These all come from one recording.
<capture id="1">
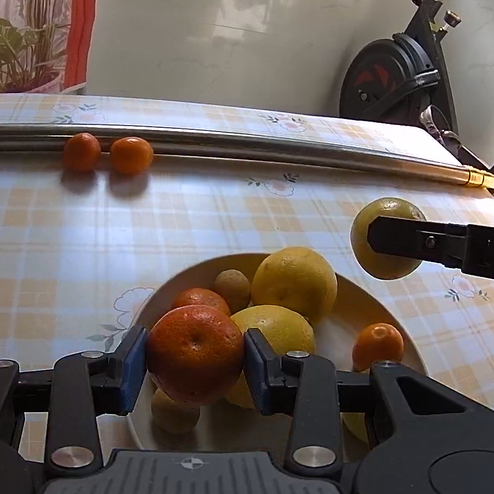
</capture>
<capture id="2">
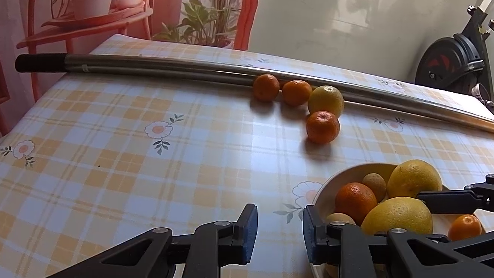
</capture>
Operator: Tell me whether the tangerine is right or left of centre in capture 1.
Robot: left
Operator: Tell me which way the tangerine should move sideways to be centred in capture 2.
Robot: left
